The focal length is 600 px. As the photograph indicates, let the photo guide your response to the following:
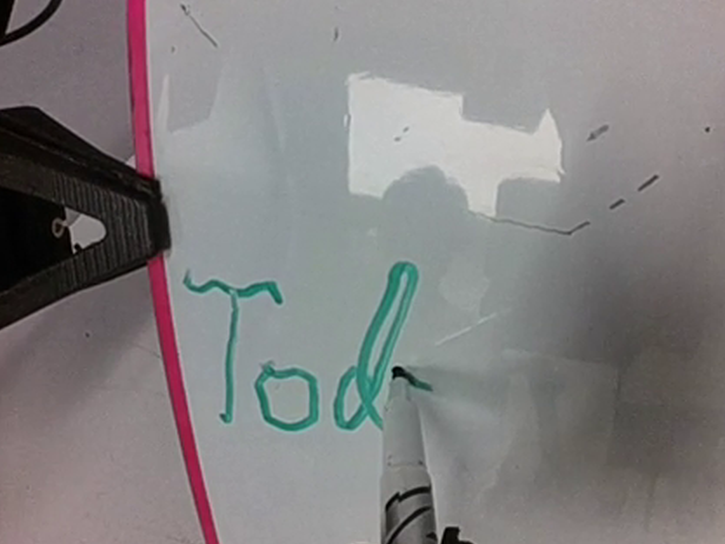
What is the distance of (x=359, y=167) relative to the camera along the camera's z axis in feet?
0.427

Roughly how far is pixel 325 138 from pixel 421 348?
0.176 ft

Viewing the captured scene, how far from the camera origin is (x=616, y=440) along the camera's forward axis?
0.435 feet

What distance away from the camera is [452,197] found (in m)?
0.125

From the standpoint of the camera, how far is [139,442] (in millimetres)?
373

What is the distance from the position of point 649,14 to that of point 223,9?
0.092 m

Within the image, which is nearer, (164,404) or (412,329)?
(412,329)

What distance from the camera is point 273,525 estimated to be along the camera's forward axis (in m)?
0.183

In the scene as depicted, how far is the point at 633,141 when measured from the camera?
108mm

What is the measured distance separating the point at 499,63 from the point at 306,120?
44mm

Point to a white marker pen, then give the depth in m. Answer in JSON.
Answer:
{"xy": [405, 485], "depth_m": 0.104}

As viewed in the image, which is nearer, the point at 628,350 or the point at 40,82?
the point at 628,350

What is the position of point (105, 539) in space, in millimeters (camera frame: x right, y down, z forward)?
(-169, 172, 339)

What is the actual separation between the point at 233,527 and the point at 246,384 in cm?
6.3

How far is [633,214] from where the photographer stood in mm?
113

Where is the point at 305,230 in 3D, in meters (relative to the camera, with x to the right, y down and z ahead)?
(-0.014, -0.010, 0.140)

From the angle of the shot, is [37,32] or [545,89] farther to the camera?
[37,32]

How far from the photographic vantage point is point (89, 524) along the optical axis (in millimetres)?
348
